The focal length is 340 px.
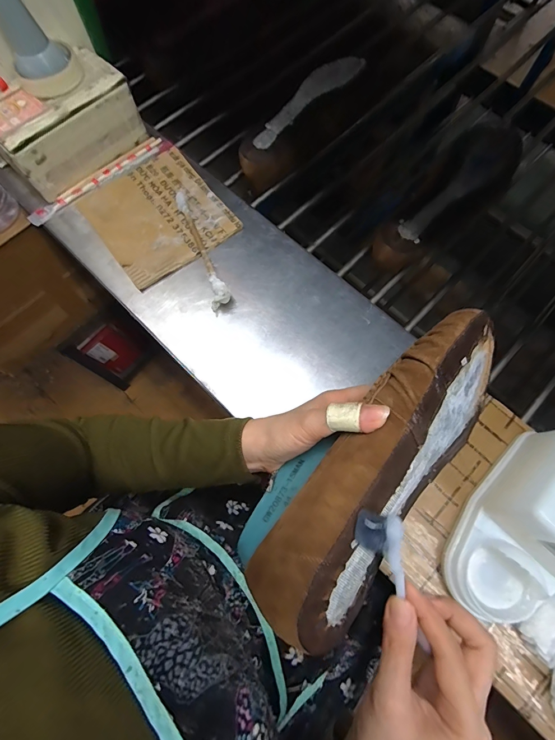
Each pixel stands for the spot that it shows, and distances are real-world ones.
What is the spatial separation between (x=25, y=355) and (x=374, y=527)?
92.1cm

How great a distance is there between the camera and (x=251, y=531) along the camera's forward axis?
0.867ft

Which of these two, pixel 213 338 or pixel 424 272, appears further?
pixel 424 272

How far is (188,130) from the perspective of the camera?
2.062 ft

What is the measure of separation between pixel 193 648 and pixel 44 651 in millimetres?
78

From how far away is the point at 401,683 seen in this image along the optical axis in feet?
0.666

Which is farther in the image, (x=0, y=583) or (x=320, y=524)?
(x=320, y=524)

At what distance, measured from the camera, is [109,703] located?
15.0 centimetres

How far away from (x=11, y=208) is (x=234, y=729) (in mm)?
792

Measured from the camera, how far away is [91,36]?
0.549 metres

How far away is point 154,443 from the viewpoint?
30.8cm

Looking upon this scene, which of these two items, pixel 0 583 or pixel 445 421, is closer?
pixel 0 583

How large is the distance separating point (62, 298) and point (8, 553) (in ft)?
2.519

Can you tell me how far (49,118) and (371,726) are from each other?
0.721 meters

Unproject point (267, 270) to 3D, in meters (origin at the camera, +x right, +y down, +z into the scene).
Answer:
(-0.014, -0.139, 0.474)

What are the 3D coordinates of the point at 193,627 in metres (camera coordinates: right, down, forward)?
(-0.048, 0.148, 0.195)

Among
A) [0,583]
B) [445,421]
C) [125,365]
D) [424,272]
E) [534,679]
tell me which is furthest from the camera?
[125,365]

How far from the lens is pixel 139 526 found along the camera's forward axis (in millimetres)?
235

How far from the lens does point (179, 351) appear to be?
43.6cm

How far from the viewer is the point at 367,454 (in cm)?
22.1

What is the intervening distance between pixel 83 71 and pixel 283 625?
0.687 m

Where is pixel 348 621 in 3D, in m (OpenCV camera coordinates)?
(0.045, 0.158, 0.214)

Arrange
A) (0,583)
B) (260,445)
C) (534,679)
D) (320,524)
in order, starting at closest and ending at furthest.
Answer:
(0,583)
(320,524)
(260,445)
(534,679)
